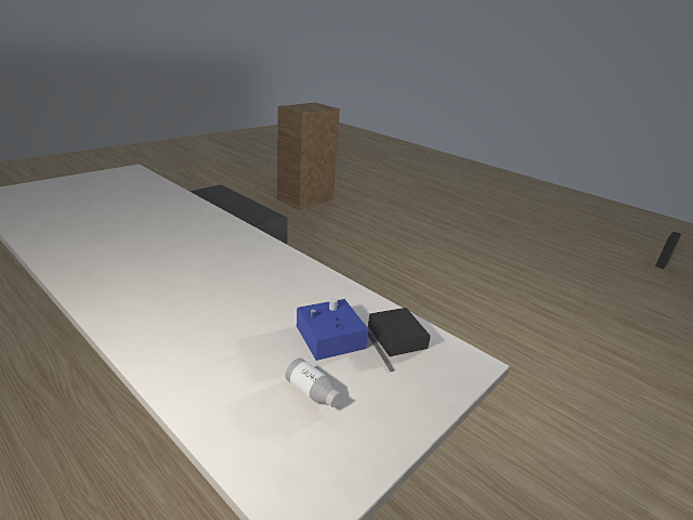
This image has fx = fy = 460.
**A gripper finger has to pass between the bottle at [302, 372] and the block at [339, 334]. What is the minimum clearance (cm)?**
4.7cm

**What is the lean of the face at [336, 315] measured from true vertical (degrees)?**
88 degrees

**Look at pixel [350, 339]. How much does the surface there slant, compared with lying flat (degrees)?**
89 degrees

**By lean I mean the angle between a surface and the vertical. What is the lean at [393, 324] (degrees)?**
90 degrees

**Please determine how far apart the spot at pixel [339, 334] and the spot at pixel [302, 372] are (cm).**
13.7cm

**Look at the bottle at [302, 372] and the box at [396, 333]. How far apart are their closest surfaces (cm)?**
17.4cm

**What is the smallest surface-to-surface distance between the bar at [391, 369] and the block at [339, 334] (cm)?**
2.1cm

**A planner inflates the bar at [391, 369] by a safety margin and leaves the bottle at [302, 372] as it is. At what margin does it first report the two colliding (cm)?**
14.5cm

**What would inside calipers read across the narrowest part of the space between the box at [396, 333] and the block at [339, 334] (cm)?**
3.8cm

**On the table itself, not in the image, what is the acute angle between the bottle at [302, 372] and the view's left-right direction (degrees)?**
42 degrees

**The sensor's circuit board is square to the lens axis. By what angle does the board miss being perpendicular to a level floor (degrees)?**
28 degrees

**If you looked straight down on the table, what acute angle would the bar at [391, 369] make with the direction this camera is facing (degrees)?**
22 degrees

